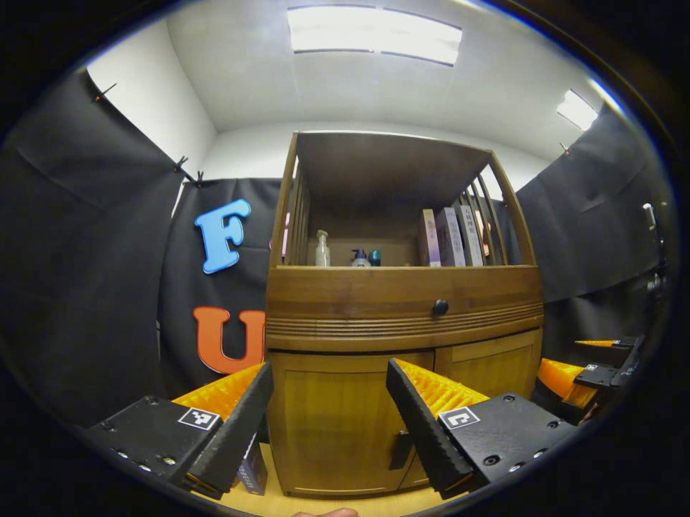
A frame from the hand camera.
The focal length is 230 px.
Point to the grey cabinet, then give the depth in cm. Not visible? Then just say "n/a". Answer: n/a
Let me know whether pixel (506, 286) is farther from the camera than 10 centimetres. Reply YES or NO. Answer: YES
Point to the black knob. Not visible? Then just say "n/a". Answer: (440, 308)
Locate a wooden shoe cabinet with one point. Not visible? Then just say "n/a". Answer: (404, 286)
